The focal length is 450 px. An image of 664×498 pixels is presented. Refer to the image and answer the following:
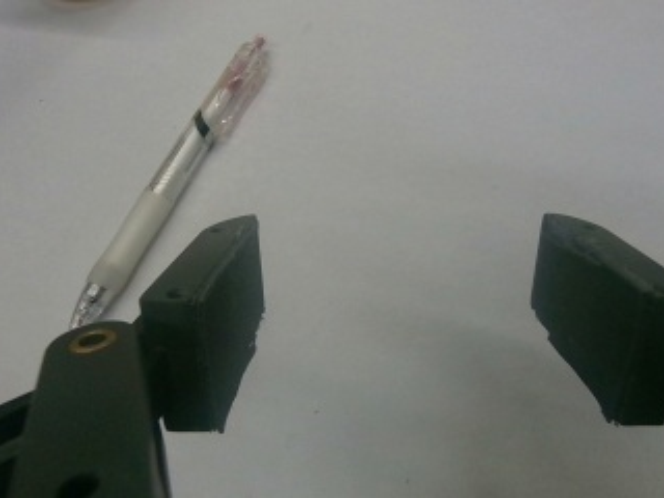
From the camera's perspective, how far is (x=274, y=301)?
0.490ft

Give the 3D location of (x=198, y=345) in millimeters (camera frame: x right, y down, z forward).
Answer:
(-21, 15, 73)

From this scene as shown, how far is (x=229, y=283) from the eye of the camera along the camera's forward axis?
0.084 meters

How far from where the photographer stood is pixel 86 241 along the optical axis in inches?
7.10

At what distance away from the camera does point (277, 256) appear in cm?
15.8

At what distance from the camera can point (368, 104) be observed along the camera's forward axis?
0.187 metres

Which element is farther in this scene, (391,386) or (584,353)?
(391,386)

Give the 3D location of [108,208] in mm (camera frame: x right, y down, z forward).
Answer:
(-89, -16, 187)

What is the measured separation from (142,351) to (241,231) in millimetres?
32

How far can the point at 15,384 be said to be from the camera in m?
0.154

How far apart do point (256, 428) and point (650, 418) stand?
0.098 meters

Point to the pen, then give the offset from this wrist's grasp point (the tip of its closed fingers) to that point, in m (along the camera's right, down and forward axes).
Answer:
(177,164), offset (-0.078, -0.042, 0.071)

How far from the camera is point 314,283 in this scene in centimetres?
15.0

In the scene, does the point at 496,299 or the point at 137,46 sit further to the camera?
the point at 137,46

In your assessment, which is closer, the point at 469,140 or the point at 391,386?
the point at 391,386

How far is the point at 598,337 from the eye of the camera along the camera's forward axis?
7.6 centimetres

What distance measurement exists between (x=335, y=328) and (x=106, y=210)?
0.360ft

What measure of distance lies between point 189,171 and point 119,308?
5.9 centimetres
